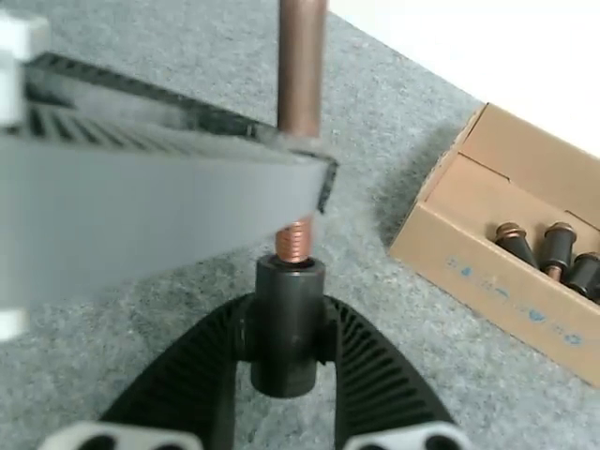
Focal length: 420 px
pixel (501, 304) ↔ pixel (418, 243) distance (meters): 0.059
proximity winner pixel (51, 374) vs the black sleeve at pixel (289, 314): black sleeve at pixel (289, 314)
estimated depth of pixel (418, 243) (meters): 0.252
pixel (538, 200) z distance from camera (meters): 0.351
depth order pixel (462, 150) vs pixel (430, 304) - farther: pixel (462, 150)
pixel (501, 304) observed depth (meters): 0.249
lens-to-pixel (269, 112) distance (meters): 0.351
